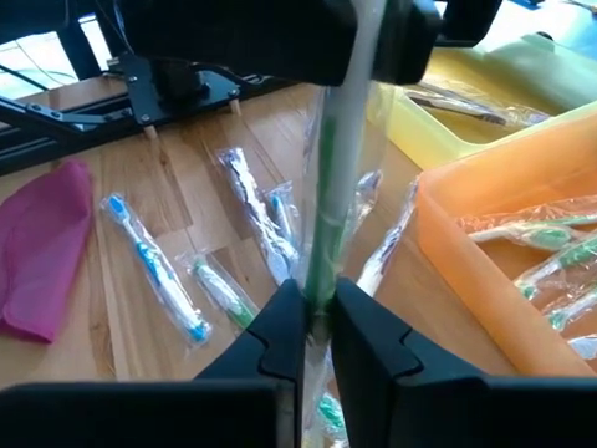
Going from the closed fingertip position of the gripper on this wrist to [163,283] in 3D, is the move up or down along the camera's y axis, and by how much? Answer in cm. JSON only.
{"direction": "down", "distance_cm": 2.9}

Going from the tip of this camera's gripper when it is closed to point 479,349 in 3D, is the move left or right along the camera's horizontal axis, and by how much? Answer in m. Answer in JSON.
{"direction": "right", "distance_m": 0.117}

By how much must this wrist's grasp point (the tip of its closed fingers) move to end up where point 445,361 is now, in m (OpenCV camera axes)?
(0.017, 0.003, -0.046)

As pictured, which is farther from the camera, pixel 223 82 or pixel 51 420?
pixel 223 82

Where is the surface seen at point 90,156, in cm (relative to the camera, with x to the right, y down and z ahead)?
(-24.1, -7.8, 45.3)

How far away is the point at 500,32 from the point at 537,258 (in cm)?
31.7

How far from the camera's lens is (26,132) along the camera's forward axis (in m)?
0.455

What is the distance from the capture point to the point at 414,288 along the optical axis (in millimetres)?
312

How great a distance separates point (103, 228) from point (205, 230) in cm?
10.2

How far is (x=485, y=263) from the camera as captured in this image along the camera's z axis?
25.0 cm

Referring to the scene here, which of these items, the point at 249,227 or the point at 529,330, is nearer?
the point at 529,330

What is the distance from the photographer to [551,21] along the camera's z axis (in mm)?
2395

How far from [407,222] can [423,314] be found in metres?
0.082

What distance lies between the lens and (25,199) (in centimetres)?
39.0

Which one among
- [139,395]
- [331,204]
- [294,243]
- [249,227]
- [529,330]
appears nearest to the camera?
[139,395]

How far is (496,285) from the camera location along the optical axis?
0.247m

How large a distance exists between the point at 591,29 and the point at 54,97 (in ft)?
9.143

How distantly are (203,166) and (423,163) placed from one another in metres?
0.225

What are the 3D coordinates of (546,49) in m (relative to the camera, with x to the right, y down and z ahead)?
(0.272, -0.192, 0.450)

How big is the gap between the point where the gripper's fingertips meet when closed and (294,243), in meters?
0.223

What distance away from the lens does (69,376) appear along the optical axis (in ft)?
0.920

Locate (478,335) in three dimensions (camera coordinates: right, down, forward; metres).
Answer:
(0.125, 0.077, 0.284)

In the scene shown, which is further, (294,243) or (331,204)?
(294,243)

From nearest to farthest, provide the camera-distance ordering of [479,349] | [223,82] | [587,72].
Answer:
[479,349] < [587,72] < [223,82]

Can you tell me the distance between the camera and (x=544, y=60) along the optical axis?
44.8cm

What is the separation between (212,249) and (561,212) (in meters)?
0.295

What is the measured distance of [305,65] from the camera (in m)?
0.072
